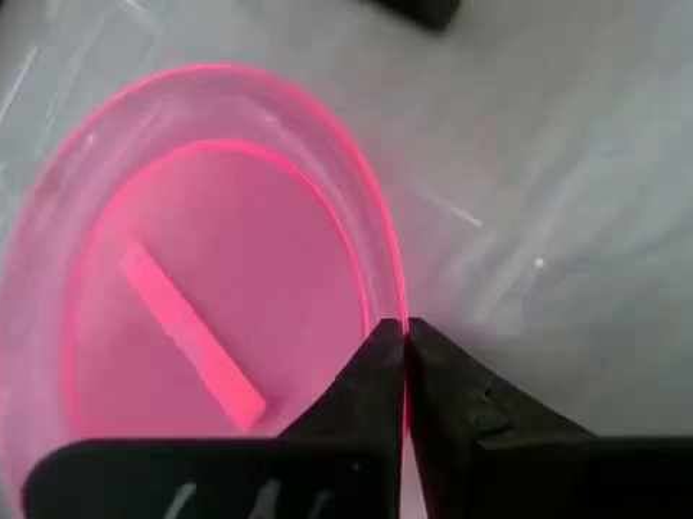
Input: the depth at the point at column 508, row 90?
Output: That's 0.115 metres.
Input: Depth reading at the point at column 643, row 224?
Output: Depth: 0.099 metres.
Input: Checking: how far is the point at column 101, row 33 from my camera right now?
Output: About 0.185 metres.
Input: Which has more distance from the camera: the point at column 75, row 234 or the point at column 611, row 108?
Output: The point at column 75, row 234 is further away.
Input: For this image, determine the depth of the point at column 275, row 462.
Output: About 0.034 metres from the camera.
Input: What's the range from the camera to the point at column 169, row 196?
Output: Estimated at 0.159 metres.
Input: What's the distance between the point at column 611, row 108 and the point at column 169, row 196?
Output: It's about 0.133 metres.
